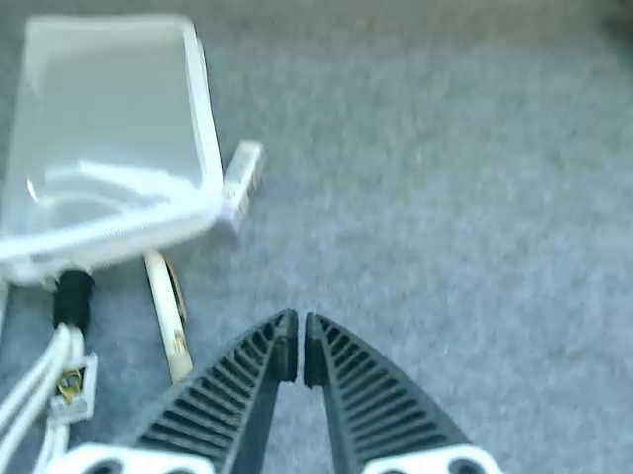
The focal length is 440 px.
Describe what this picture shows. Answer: A gripper with two ridged fingers is over a grey-blue surface, with a clear plastic container, a pen, a small whitish box-shaped object and some white cables on the left side.
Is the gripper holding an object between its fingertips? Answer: No, there is nothing between the gripper's fingertips.
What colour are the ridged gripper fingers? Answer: The ridged gripper fingers are black or dark grey.
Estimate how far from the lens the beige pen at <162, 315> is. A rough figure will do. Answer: 9 inches
